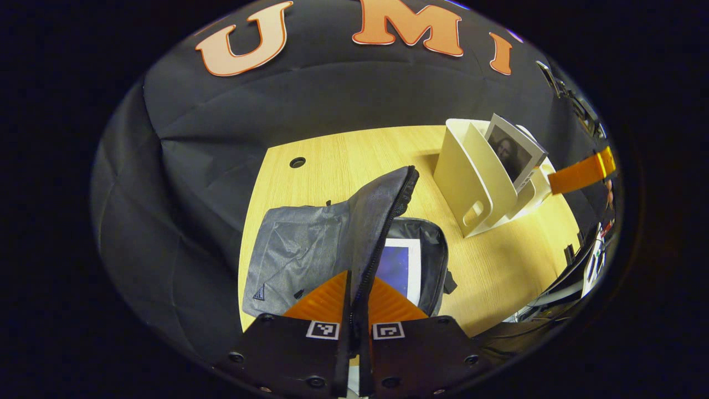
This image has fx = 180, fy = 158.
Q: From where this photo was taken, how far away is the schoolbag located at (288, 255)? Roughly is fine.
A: 13 in
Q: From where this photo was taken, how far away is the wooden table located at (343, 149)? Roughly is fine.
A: 22 in
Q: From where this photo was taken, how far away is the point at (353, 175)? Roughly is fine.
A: 19 in
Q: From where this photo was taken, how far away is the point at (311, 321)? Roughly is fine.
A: 3 in
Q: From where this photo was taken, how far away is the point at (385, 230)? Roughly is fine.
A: 5 in
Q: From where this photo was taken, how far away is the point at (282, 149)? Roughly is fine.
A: 24 in
